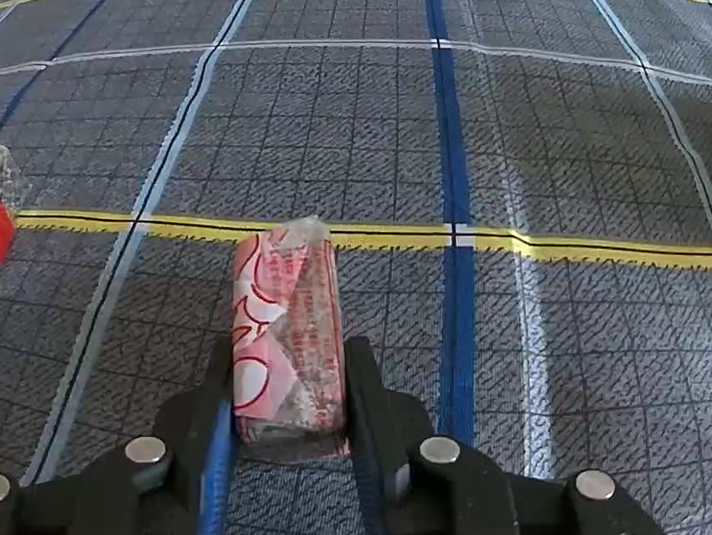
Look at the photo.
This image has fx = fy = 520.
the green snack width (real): Can't see any green snack
can see the pink snack: True
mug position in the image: Can't see any mug
